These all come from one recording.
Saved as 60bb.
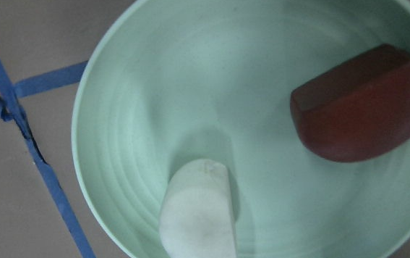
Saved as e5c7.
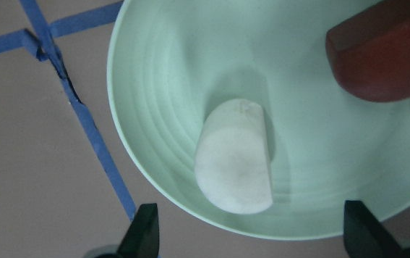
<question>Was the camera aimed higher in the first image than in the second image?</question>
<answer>yes</answer>
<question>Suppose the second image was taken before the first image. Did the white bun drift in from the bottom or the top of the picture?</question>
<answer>the top</answer>
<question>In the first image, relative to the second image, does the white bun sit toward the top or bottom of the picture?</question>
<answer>bottom</answer>
